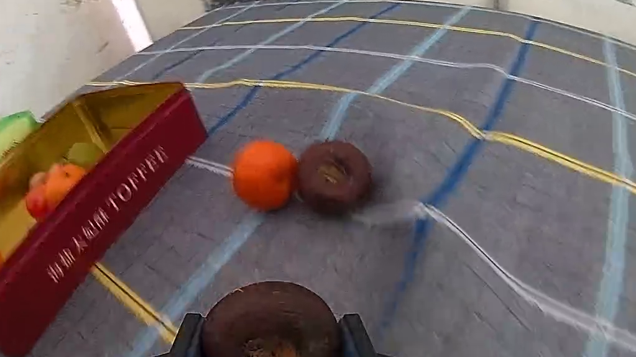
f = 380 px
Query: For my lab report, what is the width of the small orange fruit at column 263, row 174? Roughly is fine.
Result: 35 mm
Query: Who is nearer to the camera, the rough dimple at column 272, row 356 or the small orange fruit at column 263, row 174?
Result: The rough dimple
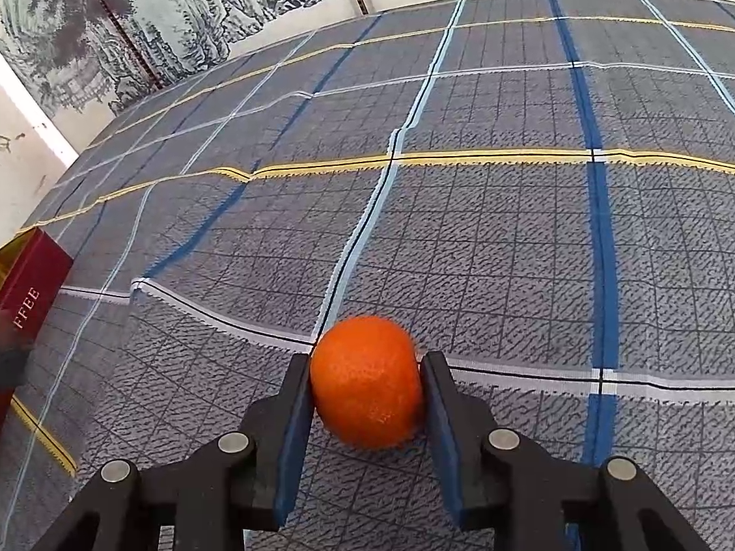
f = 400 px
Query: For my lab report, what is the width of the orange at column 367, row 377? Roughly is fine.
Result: 29 mm
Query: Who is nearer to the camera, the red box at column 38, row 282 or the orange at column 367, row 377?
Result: The orange
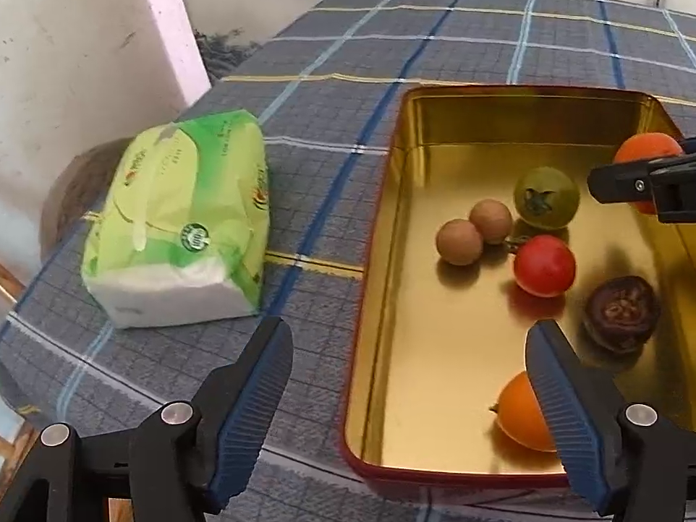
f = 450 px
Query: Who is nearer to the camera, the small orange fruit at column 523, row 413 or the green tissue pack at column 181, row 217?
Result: The small orange fruit
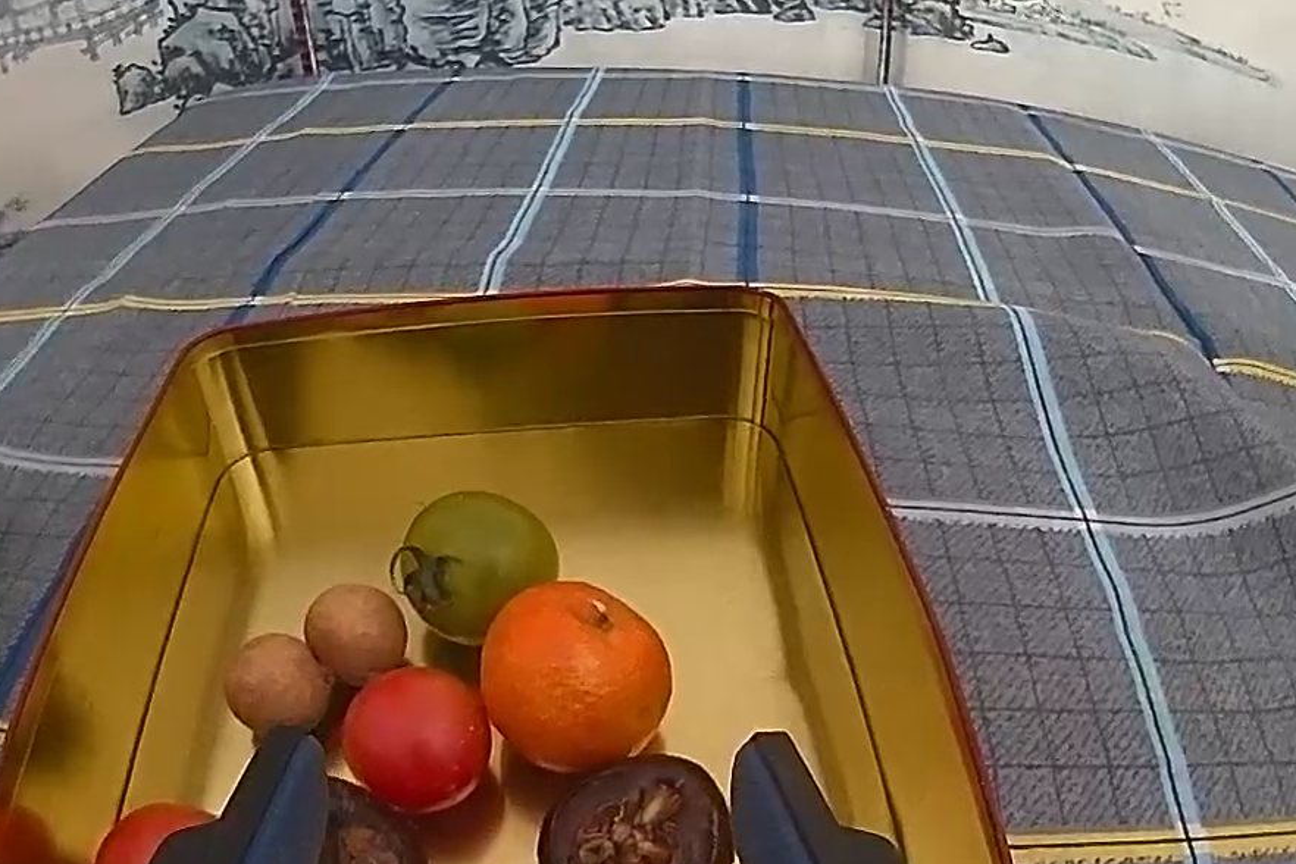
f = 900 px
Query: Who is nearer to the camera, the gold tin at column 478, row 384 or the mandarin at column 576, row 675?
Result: The mandarin
